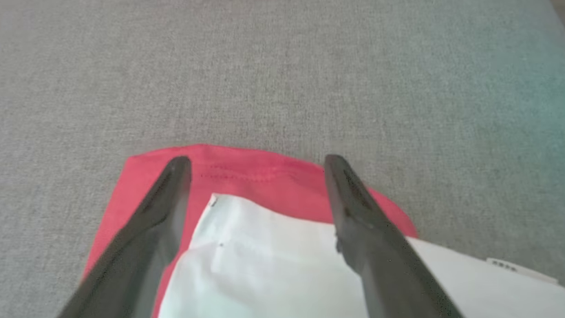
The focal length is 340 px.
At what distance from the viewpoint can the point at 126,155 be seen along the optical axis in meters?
0.183

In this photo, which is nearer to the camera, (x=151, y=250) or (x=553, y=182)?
(x=151, y=250)

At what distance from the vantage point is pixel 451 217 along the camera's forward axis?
17.0 cm

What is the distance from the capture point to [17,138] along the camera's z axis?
19.5cm

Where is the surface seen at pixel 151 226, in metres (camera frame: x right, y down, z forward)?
(-0.030, 0.016, 0.077)

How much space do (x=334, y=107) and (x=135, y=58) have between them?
135 millimetres

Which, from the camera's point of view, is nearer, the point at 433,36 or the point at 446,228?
the point at 446,228

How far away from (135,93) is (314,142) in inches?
4.53

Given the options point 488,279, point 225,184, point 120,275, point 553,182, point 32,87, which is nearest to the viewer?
point 120,275

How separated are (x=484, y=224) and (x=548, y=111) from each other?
0.294 ft

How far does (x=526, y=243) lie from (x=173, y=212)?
16.7cm

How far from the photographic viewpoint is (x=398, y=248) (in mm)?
74

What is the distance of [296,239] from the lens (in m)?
0.135

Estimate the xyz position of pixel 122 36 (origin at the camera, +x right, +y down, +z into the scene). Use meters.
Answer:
(-0.114, -0.088, 0.226)

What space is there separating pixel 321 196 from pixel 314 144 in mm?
40

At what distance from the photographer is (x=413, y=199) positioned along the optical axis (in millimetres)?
172

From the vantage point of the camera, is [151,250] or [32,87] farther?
[32,87]

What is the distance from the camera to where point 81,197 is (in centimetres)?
17.3

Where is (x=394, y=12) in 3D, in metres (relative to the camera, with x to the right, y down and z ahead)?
(0.077, -0.101, 0.232)

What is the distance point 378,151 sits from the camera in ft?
0.599

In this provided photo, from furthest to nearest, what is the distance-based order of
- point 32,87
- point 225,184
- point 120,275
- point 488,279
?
point 32,87 > point 225,184 > point 488,279 > point 120,275

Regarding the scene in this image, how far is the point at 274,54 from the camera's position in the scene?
0.694 feet
